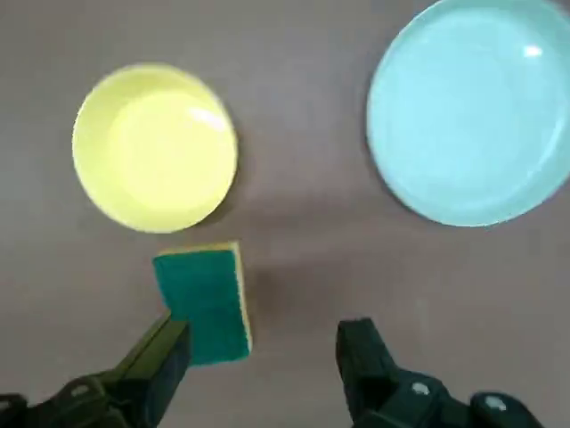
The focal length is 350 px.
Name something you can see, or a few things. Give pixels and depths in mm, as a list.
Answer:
- sponge (205, 302): 285 mm

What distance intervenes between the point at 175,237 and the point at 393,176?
19.6cm

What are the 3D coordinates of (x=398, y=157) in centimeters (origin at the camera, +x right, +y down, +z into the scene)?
(9.5, -5.2, 29.4)

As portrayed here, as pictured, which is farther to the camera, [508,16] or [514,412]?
[508,16]

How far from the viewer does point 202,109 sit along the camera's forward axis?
10.85 inches

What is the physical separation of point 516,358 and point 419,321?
0.107m

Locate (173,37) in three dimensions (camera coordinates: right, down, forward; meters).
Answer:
(-0.093, -0.146, 0.278)

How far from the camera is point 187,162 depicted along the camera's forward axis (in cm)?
29.0

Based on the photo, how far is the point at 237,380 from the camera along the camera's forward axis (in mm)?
332

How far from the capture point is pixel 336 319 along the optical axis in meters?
0.323

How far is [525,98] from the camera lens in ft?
0.949

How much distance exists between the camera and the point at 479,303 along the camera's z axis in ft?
1.061

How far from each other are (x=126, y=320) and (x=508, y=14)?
0.417m

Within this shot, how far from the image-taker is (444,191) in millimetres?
300

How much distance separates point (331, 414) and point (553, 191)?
11.31 inches

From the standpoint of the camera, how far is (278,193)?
30.2cm

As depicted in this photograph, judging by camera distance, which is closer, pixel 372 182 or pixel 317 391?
pixel 372 182

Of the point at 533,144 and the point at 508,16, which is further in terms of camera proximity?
the point at 533,144
